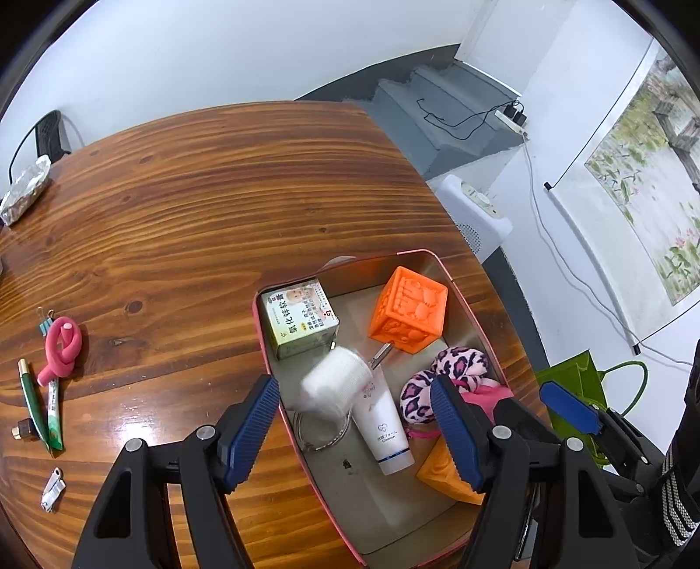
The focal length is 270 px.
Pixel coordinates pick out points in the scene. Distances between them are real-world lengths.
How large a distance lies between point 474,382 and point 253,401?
0.181 metres

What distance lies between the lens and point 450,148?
97.5 centimetres

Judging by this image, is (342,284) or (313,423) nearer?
(313,423)

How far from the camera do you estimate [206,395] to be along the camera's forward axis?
198 mm

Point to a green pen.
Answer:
(33, 405)

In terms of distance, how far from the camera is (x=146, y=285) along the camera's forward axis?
22.5 centimetres

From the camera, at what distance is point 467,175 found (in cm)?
112.0

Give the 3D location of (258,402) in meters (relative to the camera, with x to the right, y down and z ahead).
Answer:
(-0.036, 0.036, 0.094)

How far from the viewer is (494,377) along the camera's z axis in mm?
213

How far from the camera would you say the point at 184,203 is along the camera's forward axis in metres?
0.284

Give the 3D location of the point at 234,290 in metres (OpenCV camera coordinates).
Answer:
(-0.120, -0.017, 0.250)

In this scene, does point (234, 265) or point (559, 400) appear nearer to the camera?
point (559, 400)

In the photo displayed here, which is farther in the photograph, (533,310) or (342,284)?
(533,310)

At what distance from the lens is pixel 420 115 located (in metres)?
1.098

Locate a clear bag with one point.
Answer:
(334, 385)

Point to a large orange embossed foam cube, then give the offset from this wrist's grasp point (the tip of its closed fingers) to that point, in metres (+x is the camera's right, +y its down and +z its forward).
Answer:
(409,311), offset (0.046, -0.032, 0.090)

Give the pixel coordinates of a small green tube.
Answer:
[55,413]

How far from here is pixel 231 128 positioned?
1.271ft

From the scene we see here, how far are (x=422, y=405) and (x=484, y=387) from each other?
0.057 metres

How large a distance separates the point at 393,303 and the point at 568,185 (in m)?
1.121

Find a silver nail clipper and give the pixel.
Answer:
[52, 484]

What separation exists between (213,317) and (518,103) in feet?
4.878

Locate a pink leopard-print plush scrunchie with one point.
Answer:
[418, 398]
